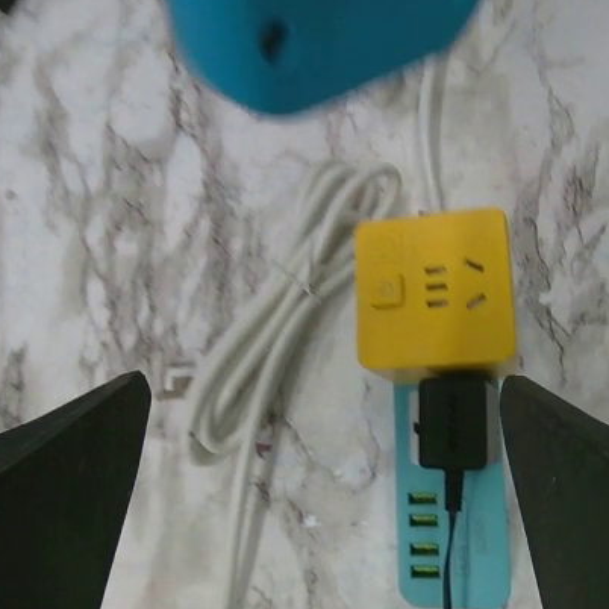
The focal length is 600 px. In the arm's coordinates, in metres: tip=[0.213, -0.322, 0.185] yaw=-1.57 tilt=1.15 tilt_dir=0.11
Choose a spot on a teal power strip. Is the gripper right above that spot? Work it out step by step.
Teal power strip: at (482, 546)
Going straight down, the gripper lands at: (409, 429)
Error right in the image ≈ 0.032 m
Error up in the image ≈ -0.052 m
Image right, in the arm's axes = (cos(yaw), sin(yaw)) = (cos(-1.57), sin(-1.57)) = (0.001, -1.000)
Image up, in the arm's axes = (-sin(yaw), cos(yaw)) = (1.000, 0.001)
Move = error right × image right + error up × image up = 0.032 × (0.001, -1.000) + (-0.052) × (1.000, 0.001) = (-0.052, -0.032) m
Goal = tip + move = (0.213, -0.322) + (-0.052, -0.032) = (0.161, -0.354) m
Distance to move = √((-0.052)² + (-0.032)²) = 0.061 m
Lined up (within 0.02 m)? 0.061 ≥ 0.02, so no
